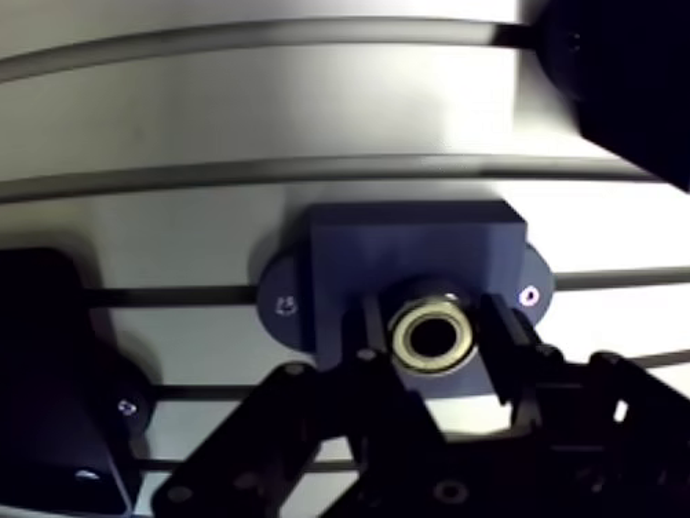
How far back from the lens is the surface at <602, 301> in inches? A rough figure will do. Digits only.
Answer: 9
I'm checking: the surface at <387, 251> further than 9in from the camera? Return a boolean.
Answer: false
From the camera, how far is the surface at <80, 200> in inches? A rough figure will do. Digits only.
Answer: 7
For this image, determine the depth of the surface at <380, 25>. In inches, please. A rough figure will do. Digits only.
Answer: 7
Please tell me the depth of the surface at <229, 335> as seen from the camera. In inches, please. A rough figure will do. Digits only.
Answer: 9
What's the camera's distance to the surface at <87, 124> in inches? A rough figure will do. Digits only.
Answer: 7
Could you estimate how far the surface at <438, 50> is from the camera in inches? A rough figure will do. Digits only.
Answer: 7
